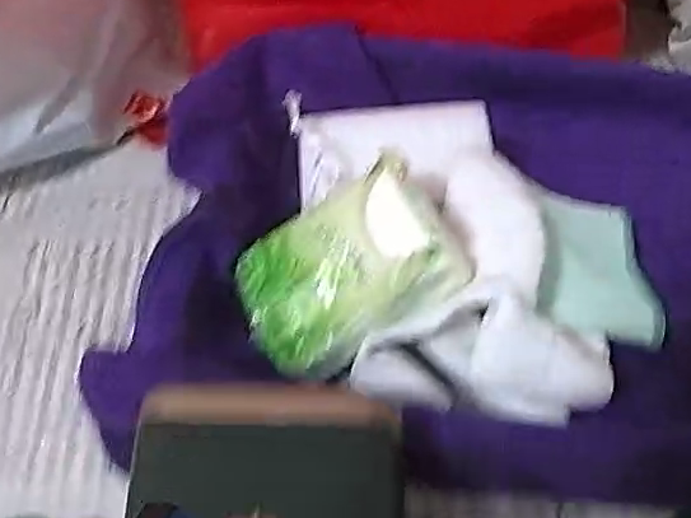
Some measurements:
Q1. The purple cloth seen at <572, 430>: which way does the green tissue pack have to move to get there, right or left?
A1. right

Q2. From what you can see, is the green tissue pack too wide to fit between fingers opened to 14 centimeters? Return a boolean.
A2. False

Q3. Using the green tissue pack as the anchor, which vertical direction in the image is the purple cloth seen at <572, 430>? Answer up or down.
A3. down

